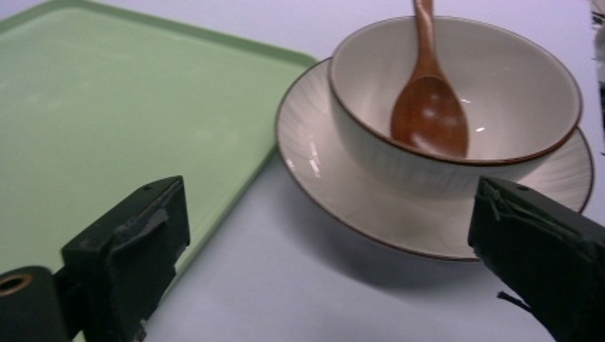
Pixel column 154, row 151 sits 0.22 m from the camera.
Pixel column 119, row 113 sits 0.25 m from the camera.
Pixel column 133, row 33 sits 0.34 m from the camera.
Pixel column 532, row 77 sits 0.16 m from the camera.
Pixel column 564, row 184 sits 0.16 m from the camera.
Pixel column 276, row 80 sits 0.27 m from the camera.
